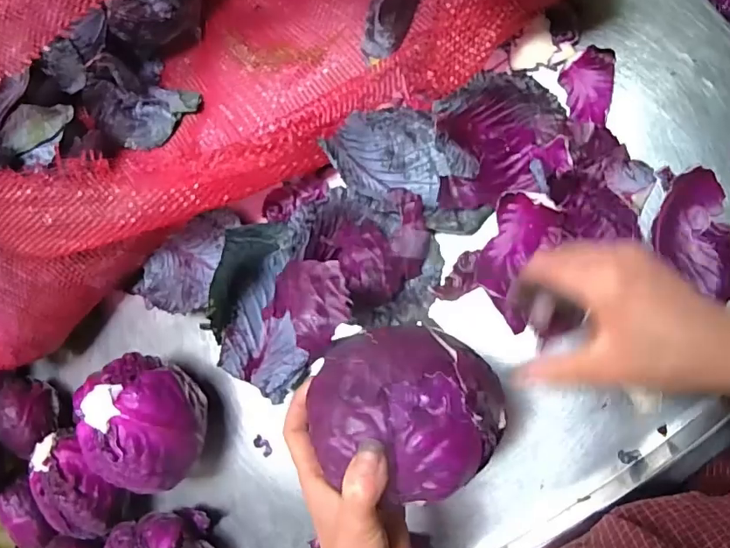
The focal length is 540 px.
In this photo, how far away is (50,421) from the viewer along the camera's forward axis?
482 millimetres

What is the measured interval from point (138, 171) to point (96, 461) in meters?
0.24

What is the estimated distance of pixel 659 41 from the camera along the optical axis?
393 mm

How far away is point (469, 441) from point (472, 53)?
284mm

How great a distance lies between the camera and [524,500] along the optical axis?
396 mm

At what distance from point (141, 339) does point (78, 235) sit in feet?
0.47

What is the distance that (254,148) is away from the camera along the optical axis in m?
0.41

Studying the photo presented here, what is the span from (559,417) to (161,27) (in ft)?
1.66

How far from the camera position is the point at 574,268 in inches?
10.28

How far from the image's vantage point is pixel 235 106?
0.49 meters

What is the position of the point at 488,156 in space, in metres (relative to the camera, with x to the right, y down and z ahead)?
(0.097, -0.093, 0.412)

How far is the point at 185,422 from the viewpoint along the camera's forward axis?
41.4 cm

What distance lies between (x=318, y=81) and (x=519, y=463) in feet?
1.23

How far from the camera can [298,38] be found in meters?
0.48

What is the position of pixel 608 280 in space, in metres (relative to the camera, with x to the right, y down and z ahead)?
(0.120, 0.003, 0.248)

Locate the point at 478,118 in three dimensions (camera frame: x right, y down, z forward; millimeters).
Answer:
(90, -123, 411)

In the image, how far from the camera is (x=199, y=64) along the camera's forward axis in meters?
0.51

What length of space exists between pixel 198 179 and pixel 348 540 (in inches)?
11.38
